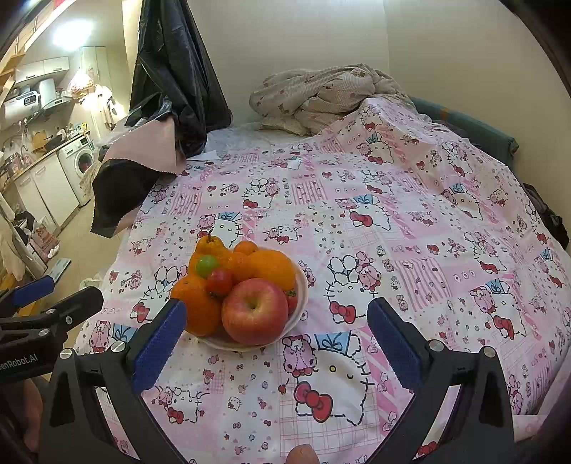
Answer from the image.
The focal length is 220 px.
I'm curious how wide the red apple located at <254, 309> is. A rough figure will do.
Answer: roughly 3 in
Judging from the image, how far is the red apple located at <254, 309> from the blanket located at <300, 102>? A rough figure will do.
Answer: roughly 41 in
